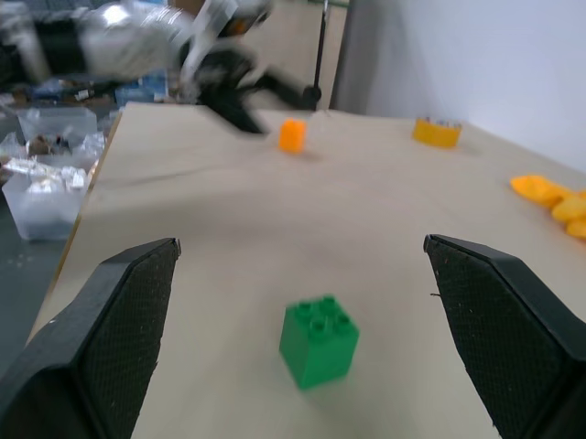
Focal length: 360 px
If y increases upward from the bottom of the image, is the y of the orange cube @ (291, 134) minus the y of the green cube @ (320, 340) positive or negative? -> positive
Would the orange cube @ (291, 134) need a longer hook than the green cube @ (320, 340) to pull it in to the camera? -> yes
